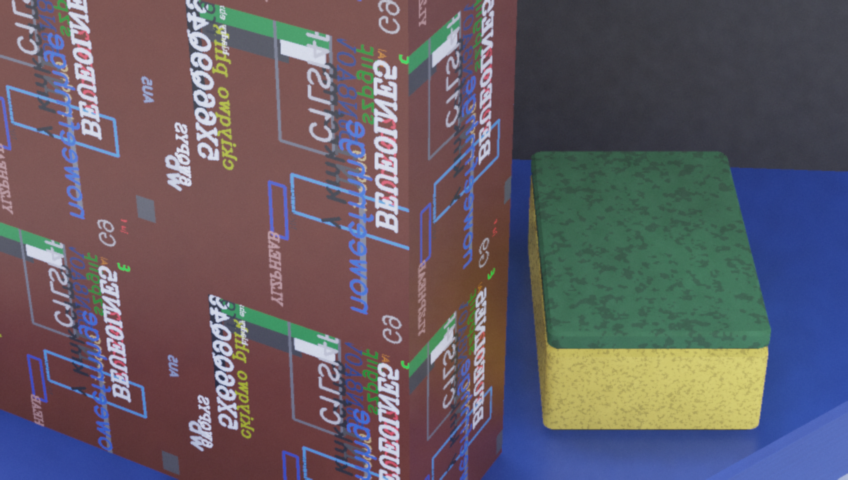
**What depth would a depth sensor at the camera report for the spot at (294, 39)? [cm] Reply in plain English.**
That's 41.3 centimetres.

**Next, the distance between the sponge at (644, 293) and the spot at (294, 460). [cm] Reply in plain English.**
Straight line: 11.0 centimetres.

**nearer the camera? the spot at (352, 91) or the sponge at (644, 293)
Reply in plain English.**
The spot at (352, 91) is closer.

**How far does the spot at (220, 270) lie from the point of view of this shot? [cm] Reply in plain English.**
That's 46.3 centimetres.

**Given the spot at (294, 460) and the spot at (279, 60), return the one closer to the camera. Reply in plain English.**
Looks like the spot at (279, 60).

**Judging from the image, how far is the spot at (667, 31) from the spot at (294, 39)? [cm] Reply in plain English.**
Around 23.1 centimetres, point to point.

**Does the spot at (190, 362) appear deeper in the image than the spot at (667, 31)?**
No

